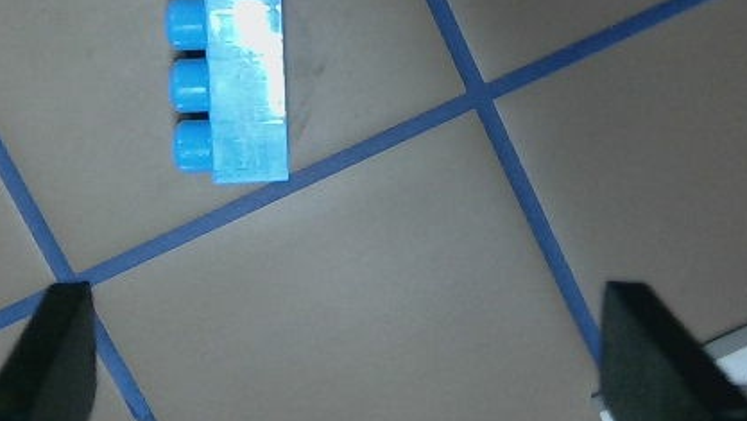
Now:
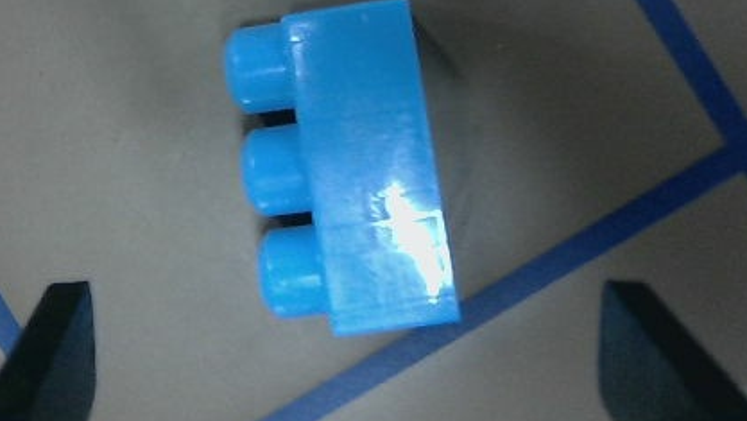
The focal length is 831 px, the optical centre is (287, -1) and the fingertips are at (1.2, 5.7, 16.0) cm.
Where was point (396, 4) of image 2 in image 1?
out of view
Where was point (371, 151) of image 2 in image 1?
[249, 79]
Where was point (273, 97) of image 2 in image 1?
[193, 42]
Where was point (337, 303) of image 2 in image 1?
[217, 166]
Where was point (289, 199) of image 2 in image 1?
[196, 103]
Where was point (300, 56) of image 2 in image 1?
[212, 19]
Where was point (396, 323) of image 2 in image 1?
[252, 180]
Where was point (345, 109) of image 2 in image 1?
[237, 53]
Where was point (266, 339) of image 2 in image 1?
[172, 185]
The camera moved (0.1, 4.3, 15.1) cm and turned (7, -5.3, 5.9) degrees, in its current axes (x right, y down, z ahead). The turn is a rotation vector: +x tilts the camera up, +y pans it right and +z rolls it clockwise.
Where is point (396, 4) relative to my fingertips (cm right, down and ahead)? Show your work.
In image 1: out of view, so can't triangulate
Depth by eye ≈ 22.7 cm
Right of the camera = (x − centre x) × depth / focal length = (396 − 287) × 22.7 / 831 = 3.0 cm
Down from the camera = (y − centre y) × depth / focal length = (4 − (-1)) × 22.7 / 831 = 0.1 cm
From the fingertips = (right, down, depth) − fingertips = (3.0, 0.1, 22.7) − (1.2, 5.7, 16.0) = (1.8, -5.6, 6.7) cm
Between the fingers? no
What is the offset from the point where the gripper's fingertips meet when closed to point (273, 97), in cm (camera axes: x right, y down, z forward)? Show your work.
In image 1: (193, 42)
Lens distortion: small
With the camera's turn undone = (193, 42) rotated by (-7, 5.3, -5.9) degrees = (280, 150)
Shift in y = 150 − 97 = 53 px
Pixels from centre = 150 − (-1) = 151 px
Depth = (focal length × move down − pixels from centre × move ahead) / shift = (831 × 4.3 − 151 × 15.1) / 53 = (3573.3 − 2280.1) / 53 = 1293.2 / 53 = 24.4 cm
Right of the camera = (x − centre x) × depth / focal length = (273 − 287) × 24.4 / 831 = -0.4 cm
Down from the camera = (y − centre y) × depth / focal length = (97 − (-1)) × 24.4 / 831 = 2.9 cm
From the fingertips = (right, down, depth) − fingertips = (-0.4, 2.9, 24.4) − (1.2, 5.7, 16.0) = (-1.6, -2.8, 8.4) cm
Between the fingers? no
